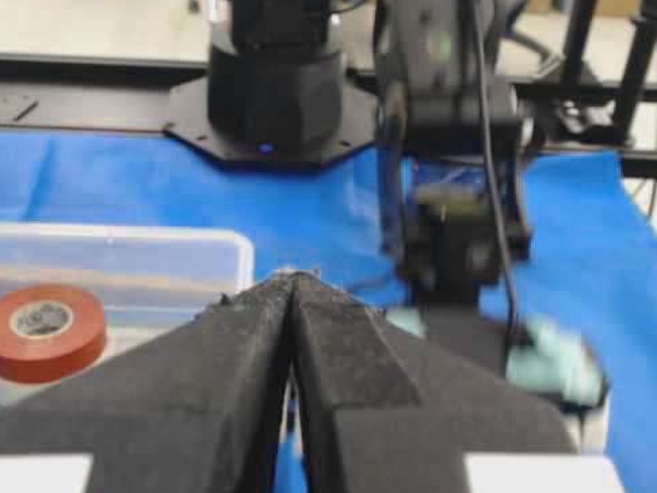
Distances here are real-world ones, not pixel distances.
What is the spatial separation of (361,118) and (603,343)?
298 millimetres

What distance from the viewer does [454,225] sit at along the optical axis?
1.445ft

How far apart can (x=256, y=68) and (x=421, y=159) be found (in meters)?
0.23

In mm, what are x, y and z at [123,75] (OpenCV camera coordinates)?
(-192, -161, 804)

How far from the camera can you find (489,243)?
0.44 metres

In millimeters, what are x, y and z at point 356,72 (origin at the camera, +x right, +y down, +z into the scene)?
(27, -166, 828)

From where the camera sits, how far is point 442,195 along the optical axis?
45.4 cm

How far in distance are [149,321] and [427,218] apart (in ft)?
0.58

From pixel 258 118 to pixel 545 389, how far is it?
14.86 inches

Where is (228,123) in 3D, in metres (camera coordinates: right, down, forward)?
(-0.081, -0.099, 0.696)

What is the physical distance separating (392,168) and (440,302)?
0.257ft

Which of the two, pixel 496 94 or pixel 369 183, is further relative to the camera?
pixel 369 183

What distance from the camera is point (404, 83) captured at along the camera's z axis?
459mm

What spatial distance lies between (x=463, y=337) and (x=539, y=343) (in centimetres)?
3.3

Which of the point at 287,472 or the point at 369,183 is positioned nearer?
the point at 287,472

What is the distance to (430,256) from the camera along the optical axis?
45.3 cm

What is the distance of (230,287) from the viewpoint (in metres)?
0.49

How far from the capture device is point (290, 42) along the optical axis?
0.66 metres

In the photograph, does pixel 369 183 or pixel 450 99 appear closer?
pixel 450 99

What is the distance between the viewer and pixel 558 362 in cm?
38.1

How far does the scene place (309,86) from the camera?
671 millimetres
